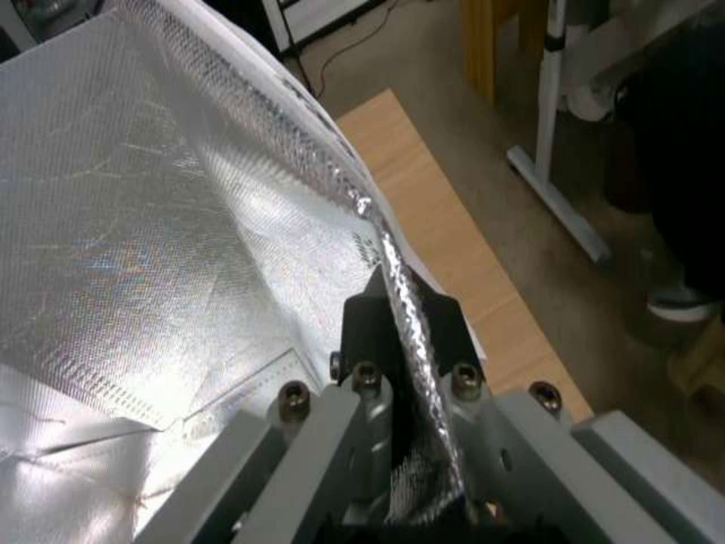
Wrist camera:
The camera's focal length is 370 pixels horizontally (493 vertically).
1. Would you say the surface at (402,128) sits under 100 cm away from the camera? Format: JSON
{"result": true}
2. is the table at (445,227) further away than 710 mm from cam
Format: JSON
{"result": false}
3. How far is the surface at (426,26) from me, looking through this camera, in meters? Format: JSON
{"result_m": 2.211}
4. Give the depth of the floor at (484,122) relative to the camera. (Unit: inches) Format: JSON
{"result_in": 64.3}
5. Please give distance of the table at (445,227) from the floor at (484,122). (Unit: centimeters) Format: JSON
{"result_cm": 137.2}
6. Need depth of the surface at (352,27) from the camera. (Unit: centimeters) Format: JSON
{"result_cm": 248.6}
